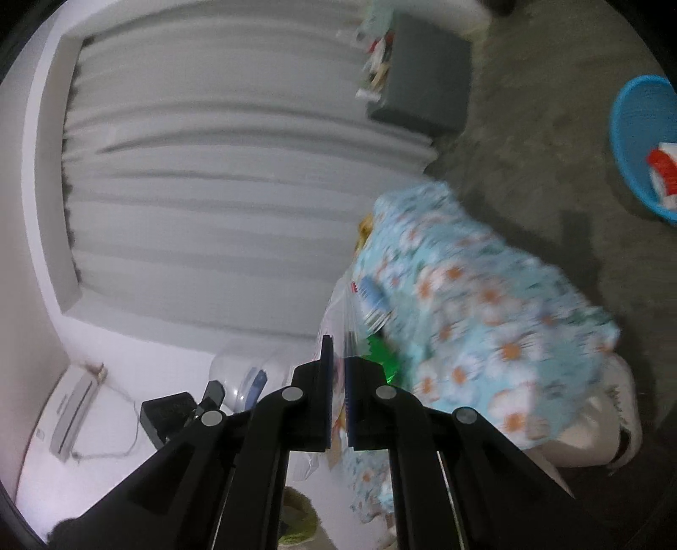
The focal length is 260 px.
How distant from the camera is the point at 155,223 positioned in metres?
1.192

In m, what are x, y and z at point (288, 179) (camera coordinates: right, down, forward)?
(-0.231, -0.493, 1.197)

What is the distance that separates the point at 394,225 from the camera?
48.3 cm

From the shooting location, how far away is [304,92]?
1042mm

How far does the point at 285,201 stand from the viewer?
1222 mm

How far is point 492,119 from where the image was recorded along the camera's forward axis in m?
0.746

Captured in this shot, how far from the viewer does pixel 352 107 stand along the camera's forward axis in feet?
3.646

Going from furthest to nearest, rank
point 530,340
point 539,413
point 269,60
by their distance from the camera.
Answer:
point 269,60, point 530,340, point 539,413

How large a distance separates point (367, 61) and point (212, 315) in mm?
1676

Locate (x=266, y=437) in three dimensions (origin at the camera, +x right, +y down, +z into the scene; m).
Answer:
(-0.018, 0.042, 0.058)

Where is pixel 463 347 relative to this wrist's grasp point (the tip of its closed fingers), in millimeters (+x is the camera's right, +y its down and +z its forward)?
(131, 32, 112)

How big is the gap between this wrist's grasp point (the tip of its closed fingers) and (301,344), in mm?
1458

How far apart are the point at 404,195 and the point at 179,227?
3.949 feet

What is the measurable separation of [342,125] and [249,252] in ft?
2.577

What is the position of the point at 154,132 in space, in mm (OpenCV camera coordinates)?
(-928, -755, 930)

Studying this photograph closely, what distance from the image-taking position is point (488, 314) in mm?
223

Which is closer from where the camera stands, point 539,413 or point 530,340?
point 539,413

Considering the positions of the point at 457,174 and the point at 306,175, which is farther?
the point at 306,175

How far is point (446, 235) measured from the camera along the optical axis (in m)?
0.350

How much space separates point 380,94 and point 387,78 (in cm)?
10.1

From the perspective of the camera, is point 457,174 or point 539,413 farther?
point 457,174

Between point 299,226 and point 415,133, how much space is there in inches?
31.14

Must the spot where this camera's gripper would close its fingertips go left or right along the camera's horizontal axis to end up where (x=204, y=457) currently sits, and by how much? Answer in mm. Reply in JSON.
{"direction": "left", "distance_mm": 35}

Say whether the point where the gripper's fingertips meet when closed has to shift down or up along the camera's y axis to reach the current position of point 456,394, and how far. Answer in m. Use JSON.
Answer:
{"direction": "down", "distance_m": 0.083}

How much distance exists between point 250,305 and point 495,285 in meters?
1.364

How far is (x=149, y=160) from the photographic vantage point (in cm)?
101.5

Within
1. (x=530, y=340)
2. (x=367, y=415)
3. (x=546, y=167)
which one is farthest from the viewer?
(x=546, y=167)
